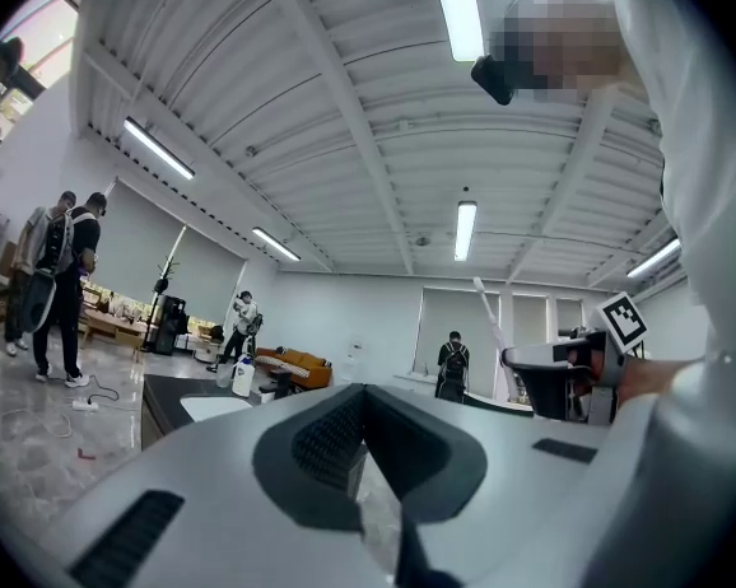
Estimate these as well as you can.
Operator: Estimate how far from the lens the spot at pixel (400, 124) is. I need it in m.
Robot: Approximately 1.32 m
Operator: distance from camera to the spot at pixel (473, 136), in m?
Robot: Approximately 1.28 m
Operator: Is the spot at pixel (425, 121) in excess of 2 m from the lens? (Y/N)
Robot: N
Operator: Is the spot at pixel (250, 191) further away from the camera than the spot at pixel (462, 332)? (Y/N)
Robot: N
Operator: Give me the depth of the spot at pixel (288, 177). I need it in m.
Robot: Approximately 2.14 m
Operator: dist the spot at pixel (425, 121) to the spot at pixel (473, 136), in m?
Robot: Approximately 0.43 m
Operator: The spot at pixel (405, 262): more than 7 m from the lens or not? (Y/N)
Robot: N
